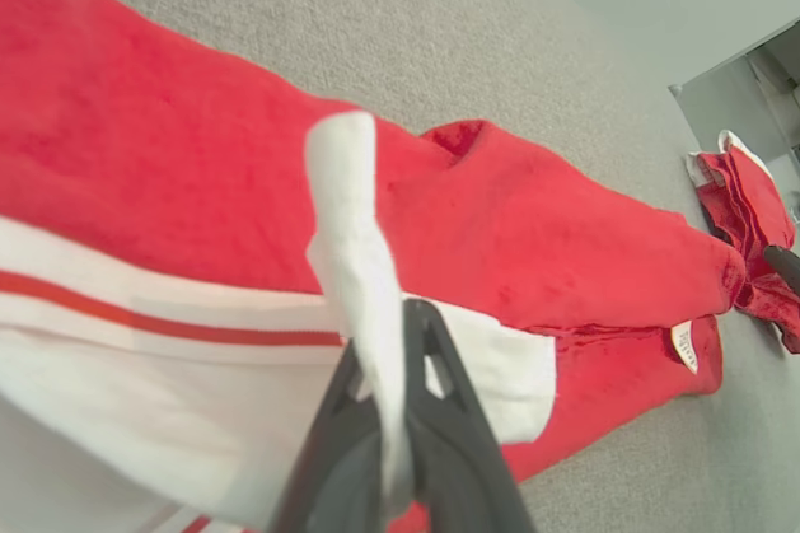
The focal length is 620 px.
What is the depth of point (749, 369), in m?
0.467
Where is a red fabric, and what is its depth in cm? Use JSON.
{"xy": [744, 206], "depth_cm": 50.2}
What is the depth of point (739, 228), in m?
0.501
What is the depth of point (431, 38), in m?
0.292
